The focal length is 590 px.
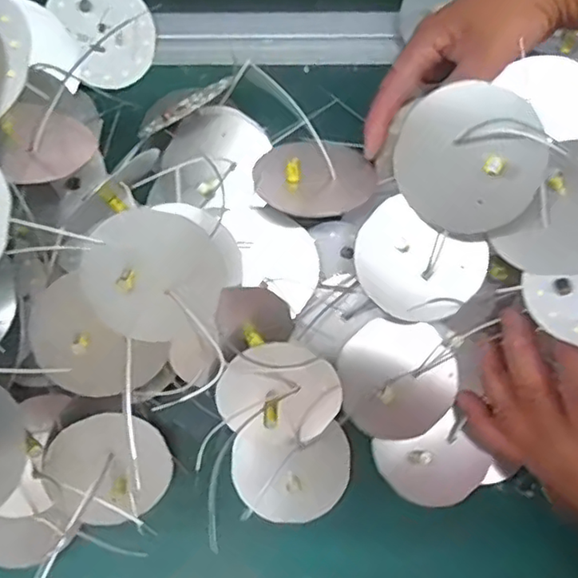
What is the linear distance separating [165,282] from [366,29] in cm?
25.6

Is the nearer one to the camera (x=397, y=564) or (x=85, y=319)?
(x=85, y=319)

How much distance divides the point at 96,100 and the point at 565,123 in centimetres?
31.3

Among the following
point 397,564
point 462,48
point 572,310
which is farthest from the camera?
point 397,564

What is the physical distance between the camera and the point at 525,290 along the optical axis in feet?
1.014

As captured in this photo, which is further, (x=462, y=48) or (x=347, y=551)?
(x=347, y=551)

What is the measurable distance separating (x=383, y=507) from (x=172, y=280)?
0.197 m

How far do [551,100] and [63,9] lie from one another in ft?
1.076

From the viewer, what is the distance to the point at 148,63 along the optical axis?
17.14 inches

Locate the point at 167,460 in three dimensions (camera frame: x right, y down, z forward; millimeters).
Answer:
(-77, 108, 371)

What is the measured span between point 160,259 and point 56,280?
5.8 cm

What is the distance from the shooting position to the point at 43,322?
32.0 centimetres

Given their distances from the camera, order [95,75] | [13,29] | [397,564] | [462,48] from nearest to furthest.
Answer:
[13,29]
[462,48]
[397,564]
[95,75]

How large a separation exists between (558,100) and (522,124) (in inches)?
2.00

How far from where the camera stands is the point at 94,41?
418 millimetres

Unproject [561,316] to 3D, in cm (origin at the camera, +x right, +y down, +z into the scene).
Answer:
(13.7, 1.4, 29.4)

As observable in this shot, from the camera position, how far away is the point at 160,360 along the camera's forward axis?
343mm

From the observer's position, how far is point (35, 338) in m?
0.319

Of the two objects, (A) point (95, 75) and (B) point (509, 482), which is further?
(A) point (95, 75)

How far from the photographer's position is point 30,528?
35.9 cm

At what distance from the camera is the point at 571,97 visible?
0.322 meters

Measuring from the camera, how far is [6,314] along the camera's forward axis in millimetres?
296

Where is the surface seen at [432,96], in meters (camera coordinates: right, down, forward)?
(0.074, -0.099, 0.303)
